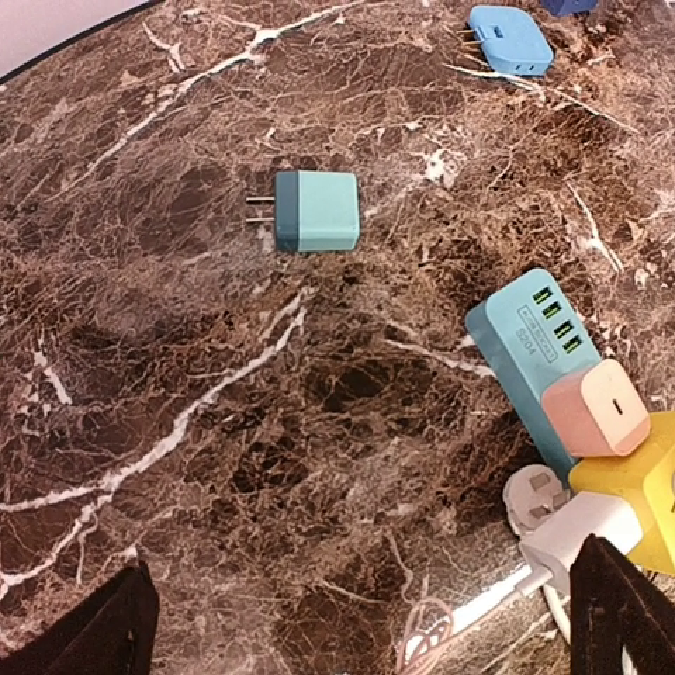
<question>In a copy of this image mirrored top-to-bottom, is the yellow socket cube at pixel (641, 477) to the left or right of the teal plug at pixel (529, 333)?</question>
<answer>right</answer>
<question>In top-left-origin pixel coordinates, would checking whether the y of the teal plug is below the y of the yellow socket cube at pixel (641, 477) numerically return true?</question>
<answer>yes</answer>
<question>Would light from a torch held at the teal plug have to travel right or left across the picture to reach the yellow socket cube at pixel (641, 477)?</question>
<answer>right</answer>
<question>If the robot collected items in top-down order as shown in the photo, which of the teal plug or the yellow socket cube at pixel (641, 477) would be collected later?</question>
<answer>the yellow socket cube</answer>
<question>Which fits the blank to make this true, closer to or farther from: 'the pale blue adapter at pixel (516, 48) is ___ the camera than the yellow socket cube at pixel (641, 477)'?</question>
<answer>farther from</answer>
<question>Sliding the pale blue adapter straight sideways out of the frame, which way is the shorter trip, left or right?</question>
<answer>right</answer>
